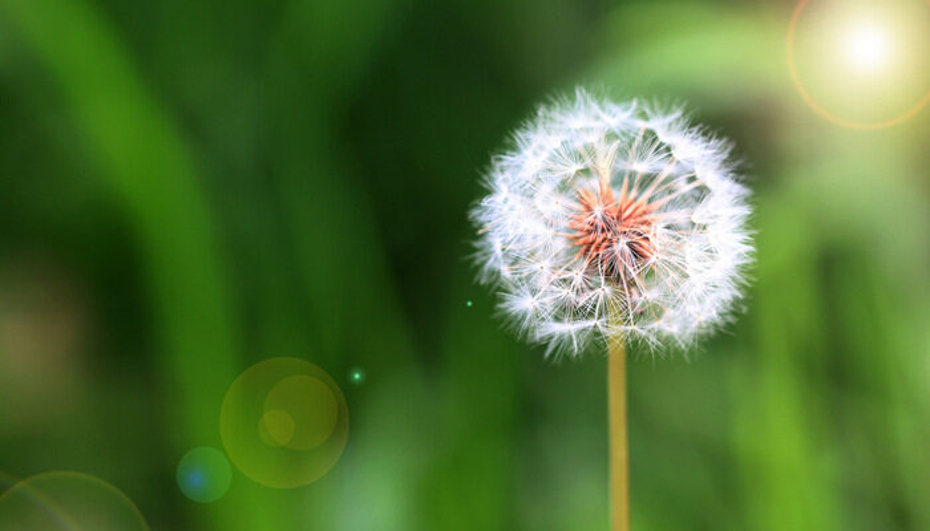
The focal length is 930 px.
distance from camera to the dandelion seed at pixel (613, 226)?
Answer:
approx. 13.5 centimeters
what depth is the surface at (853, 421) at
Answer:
approx. 20.0 centimeters
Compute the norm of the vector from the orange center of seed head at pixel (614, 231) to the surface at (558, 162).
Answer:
approx. 1.8 centimeters
